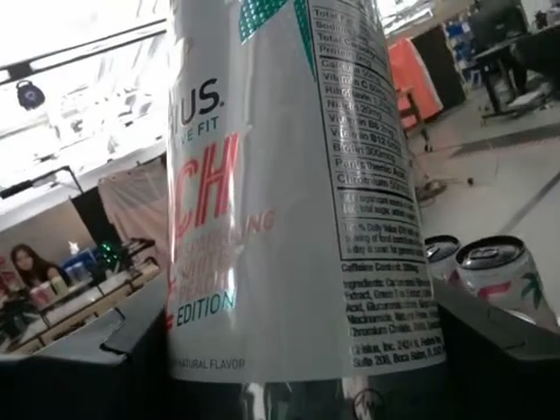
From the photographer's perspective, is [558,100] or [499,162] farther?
[558,100]

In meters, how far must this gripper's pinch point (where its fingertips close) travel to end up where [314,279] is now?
0.048

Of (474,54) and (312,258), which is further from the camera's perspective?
(474,54)

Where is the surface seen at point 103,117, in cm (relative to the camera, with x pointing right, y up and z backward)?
(-219.1, 114.8, -455.3)

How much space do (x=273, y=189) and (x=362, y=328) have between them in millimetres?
27

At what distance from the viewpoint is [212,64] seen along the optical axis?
73 millimetres

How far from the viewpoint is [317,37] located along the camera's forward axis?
7.3 centimetres

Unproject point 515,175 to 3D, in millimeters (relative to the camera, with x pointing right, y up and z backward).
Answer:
(2075, 304, -3442)

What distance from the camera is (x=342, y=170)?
2.69 inches

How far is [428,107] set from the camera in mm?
5632

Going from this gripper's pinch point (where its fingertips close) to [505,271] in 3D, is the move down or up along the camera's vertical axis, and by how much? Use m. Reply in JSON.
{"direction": "down", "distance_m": 0.030}

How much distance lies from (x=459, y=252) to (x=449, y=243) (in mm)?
25

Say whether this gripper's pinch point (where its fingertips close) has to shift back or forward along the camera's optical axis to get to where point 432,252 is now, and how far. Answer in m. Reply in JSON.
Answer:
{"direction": "forward", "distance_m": 0.273}

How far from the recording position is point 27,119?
13.215ft

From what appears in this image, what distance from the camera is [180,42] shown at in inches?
3.09

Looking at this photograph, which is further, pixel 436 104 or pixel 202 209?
pixel 436 104

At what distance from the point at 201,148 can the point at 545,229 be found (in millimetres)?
2973

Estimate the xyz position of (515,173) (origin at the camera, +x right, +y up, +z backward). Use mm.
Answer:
(2106, 329, -3493)

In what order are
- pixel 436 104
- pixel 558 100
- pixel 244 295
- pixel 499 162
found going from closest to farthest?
pixel 244 295
pixel 499 162
pixel 558 100
pixel 436 104

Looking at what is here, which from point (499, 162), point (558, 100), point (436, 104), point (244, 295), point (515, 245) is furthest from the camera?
point (436, 104)

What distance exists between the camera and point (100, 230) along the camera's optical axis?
3.820m

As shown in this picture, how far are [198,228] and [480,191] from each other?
3863 mm

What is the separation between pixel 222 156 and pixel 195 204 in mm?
10

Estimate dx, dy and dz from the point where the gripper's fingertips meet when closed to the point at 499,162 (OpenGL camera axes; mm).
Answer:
(2191, 492, -3778)

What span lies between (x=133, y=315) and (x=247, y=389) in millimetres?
33

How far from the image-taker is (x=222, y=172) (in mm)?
68

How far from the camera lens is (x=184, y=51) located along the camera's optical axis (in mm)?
77
